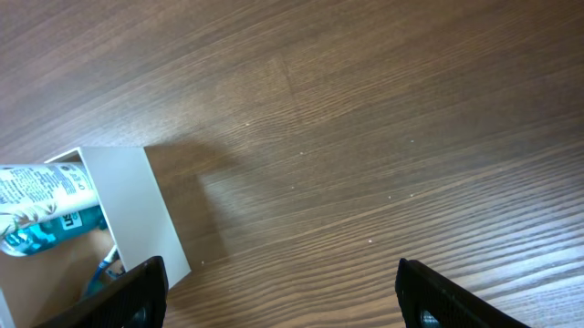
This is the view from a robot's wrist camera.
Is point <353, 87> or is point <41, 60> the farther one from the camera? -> point <41, 60>
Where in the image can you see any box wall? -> <141, 210>
